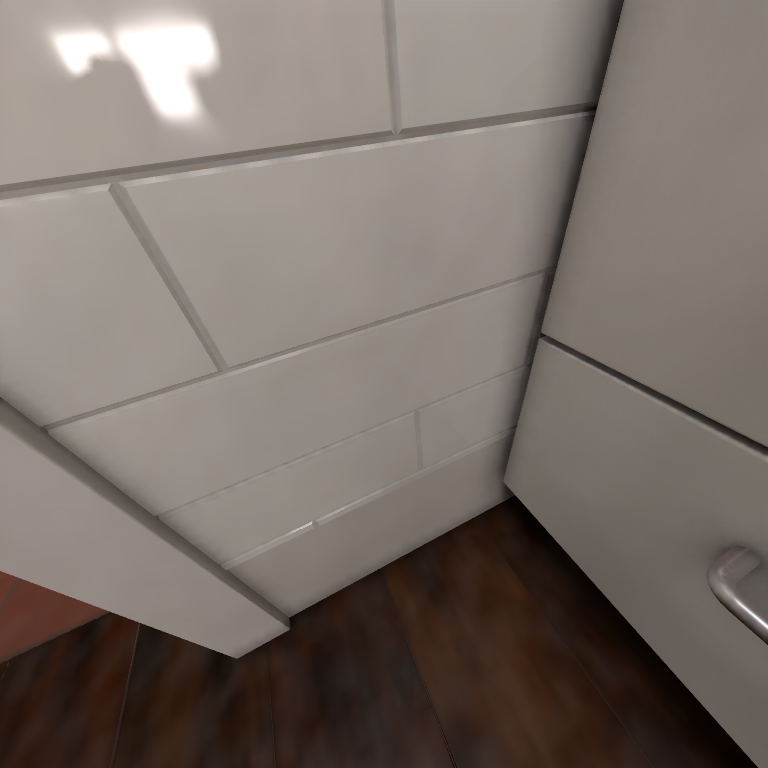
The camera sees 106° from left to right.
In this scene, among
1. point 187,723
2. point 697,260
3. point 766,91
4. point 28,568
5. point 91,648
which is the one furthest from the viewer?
point 91,648

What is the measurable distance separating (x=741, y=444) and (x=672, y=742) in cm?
38.1

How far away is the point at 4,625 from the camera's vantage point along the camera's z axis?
467mm

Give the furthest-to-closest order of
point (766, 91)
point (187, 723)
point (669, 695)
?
point (187, 723) > point (669, 695) > point (766, 91)

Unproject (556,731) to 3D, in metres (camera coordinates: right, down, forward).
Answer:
(0.192, 0.387, 0.318)

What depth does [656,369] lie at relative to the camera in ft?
0.646

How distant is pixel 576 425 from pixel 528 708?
0.344 meters

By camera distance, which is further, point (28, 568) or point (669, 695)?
point (669, 695)

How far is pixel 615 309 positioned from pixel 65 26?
0.306 m

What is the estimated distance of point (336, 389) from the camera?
22.9cm

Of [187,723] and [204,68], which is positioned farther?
[187,723]

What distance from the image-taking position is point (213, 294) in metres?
0.159

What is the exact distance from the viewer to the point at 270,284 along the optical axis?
0.551 feet

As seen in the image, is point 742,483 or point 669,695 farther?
point 669,695

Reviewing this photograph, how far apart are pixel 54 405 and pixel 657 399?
0.380 metres

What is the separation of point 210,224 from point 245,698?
1.780 ft

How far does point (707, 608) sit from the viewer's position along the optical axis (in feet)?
0.724

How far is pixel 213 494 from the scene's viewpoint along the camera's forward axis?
0.785 feet

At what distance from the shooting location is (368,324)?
210 millimetres

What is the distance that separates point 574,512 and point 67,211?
0.454 metres

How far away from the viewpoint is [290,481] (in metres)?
0.266

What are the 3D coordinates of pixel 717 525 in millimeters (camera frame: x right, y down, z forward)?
(228, 97, 195)

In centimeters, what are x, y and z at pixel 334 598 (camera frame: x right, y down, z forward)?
(-7.6, 33.0, 44.0)
